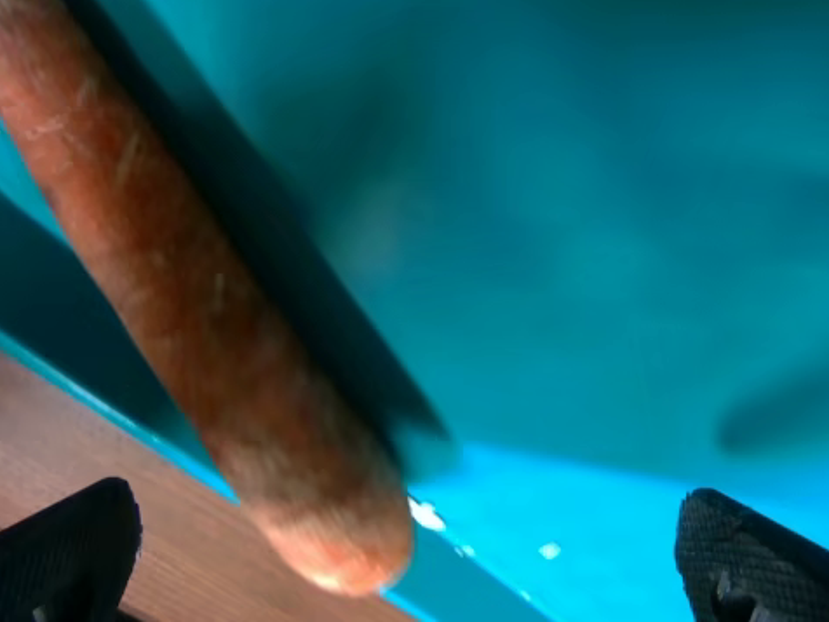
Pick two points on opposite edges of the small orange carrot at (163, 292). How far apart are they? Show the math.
Actual size ≈ 1.8 cm
Edge pixels: (123, 321), (229, 245)
Size in pixels = √((229 - 123)² + (321 - 245)²) = 130 px
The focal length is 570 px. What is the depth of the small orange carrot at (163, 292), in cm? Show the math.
Depth = focal length × actual size / size in pixels = 570 × 1.8 / 130 = 7.9 cm
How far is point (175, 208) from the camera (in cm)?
7.7
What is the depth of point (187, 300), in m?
0.079
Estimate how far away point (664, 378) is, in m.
0.095
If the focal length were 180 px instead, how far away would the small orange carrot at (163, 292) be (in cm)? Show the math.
Depth = focal length × actual size / size in pixels = 180 × 1.8 / 130 = 2.5 cm
